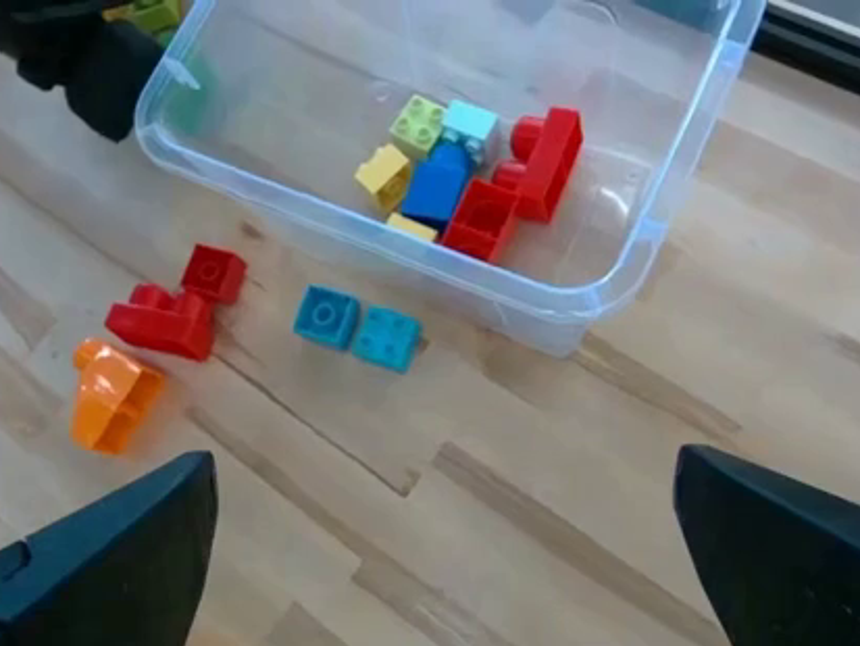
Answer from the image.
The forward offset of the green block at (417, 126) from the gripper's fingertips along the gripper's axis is 37 centimetres.
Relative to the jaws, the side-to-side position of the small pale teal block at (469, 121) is 3 centimetres right.
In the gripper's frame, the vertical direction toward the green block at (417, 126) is up.
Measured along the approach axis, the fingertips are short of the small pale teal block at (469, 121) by 36 centimetres.
